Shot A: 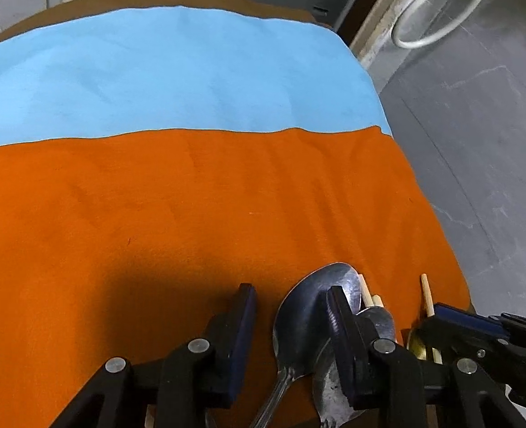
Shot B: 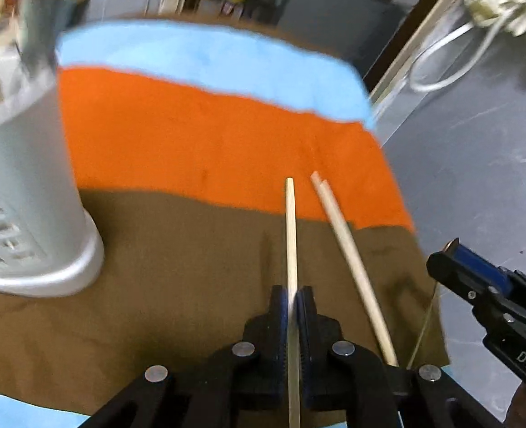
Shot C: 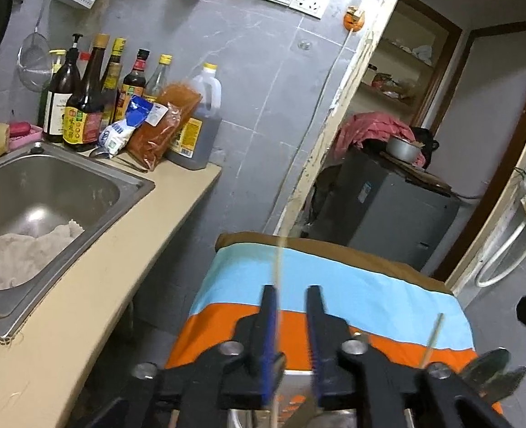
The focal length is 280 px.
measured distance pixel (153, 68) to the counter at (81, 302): 62.7cm
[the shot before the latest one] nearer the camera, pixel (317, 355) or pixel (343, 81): Pixel (317, 355)
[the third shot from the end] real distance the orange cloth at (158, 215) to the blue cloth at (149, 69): 10.8cm
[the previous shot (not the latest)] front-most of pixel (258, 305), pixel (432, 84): Pixel (258, 305)
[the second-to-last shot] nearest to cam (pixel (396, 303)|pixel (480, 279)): Pixel (480, 279)
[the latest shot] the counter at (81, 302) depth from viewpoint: 24.8cm
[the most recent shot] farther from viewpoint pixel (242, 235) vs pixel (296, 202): Pixel (296, 202)
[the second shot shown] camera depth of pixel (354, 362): 6.6cm
